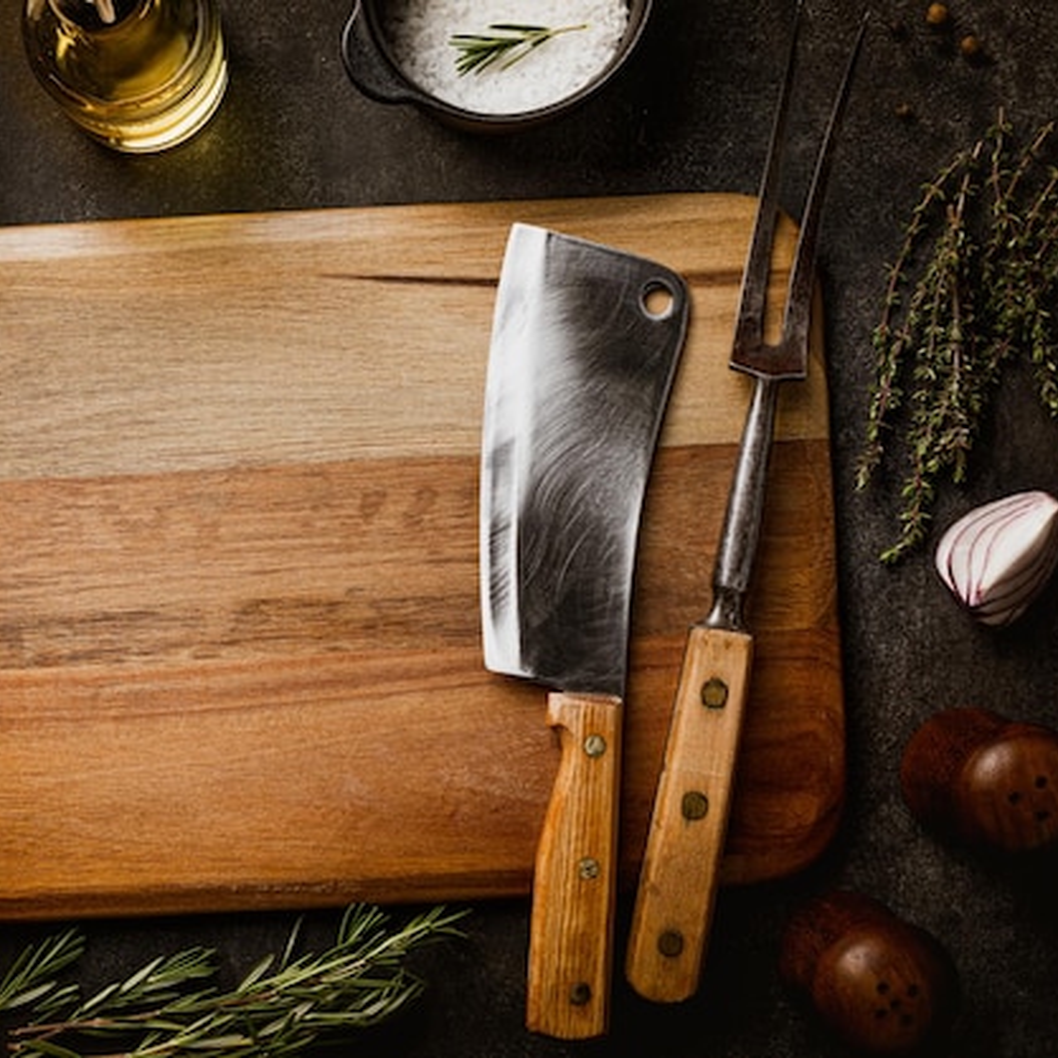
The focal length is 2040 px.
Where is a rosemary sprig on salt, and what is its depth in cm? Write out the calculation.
Pixel: (501, 44)
Endpoints: (455, 57), (587, 26)
Size in pixels = √((587 - 455)² + (57 - 26)²) = 136 px
True size ≈ 5.2 cm
Distance from the camera = focal length × true size / size in pixels = 2040 × 5.2 / 136 = 78.0 cm
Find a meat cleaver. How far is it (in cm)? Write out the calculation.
Pixel: (572, 559)
Endpoints: (572, 1038), (579, 239)
Size in pixels = √((579 - 572)² + (1038 - 239)²) = 799 px
True size ≈ 30.2 cm
Distance from the camera = focal length × true size / size in pixels = 2040 × 30.2 / 799 = 77.1 cm
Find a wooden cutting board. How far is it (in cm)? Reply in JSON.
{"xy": [272, 561], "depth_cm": 78.9}
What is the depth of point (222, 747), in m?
0.789
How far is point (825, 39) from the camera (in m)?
0.814
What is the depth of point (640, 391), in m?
0.776
